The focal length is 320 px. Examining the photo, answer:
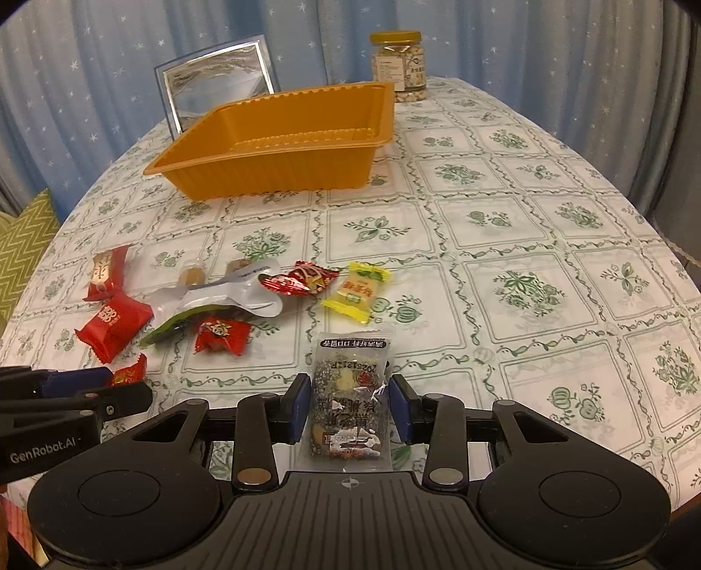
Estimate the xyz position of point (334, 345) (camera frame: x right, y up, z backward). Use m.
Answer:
(-0.007, -0.019, -0.150)

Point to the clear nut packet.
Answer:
(351,395)

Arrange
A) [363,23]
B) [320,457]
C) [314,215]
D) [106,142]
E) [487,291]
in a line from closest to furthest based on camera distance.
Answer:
[320,457]
[487,291]
[314,215]
[363,23]
[106,142]

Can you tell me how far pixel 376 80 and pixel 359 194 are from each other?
36.1 cm

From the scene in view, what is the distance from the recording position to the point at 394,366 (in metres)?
0.184

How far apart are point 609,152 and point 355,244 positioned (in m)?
1.215

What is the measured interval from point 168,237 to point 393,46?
18.53 inches

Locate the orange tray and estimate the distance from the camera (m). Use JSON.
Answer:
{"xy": [281, 149], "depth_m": 0.258}

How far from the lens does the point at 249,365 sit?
0.195m

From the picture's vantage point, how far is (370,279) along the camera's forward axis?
21.9 cm

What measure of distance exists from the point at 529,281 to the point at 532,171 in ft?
0.606

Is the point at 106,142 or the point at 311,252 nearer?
the point at 311,252

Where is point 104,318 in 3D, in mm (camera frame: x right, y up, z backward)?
(-189, -12, -202)

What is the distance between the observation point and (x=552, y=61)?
1.869 ft

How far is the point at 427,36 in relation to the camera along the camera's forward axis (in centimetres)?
59.1

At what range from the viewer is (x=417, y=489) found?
53mm

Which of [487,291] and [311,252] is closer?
[487,291]

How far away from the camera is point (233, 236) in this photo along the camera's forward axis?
0.287 meters

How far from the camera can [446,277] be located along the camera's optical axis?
22.3cm
